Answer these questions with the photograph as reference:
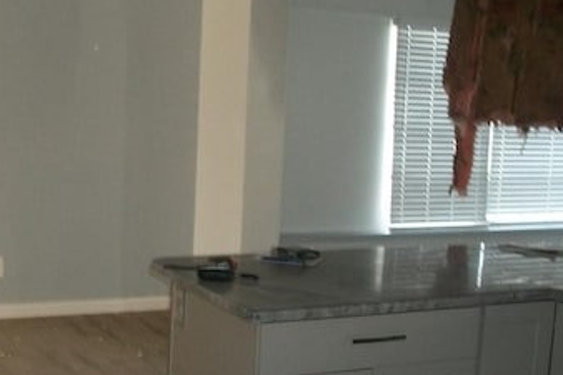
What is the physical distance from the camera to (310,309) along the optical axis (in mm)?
2788

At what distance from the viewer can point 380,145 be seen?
249 inches

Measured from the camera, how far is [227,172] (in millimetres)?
5967

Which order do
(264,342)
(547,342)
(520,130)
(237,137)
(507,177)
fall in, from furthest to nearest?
(507,177), (237,137), (520,130), (547,342), (264,342)

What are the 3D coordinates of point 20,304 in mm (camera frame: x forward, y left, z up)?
(5885, 1667, -748)

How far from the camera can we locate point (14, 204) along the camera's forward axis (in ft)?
19.0

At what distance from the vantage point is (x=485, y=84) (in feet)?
13.3

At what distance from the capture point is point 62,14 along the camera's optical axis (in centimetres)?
581

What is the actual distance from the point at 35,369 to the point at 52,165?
1.47 meters

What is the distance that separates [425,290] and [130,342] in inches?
112

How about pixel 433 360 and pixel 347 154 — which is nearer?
pixel 433 360

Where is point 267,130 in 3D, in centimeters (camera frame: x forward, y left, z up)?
(578, 9, 35)

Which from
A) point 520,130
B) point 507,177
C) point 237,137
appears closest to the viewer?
point 520,130

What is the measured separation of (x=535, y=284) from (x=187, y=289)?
1217 mm

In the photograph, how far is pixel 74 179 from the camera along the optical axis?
5948 mm

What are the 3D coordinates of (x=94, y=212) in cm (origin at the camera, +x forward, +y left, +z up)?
(604, 122, -16)

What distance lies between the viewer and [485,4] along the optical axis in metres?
4.14

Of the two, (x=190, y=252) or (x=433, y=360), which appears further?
(x=190, y=252)

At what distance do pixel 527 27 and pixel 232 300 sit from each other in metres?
1.91

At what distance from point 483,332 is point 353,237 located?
3117 mm

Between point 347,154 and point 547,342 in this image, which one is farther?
point 347,154

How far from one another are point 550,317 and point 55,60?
12.0 ft

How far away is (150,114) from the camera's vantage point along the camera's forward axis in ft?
20.2
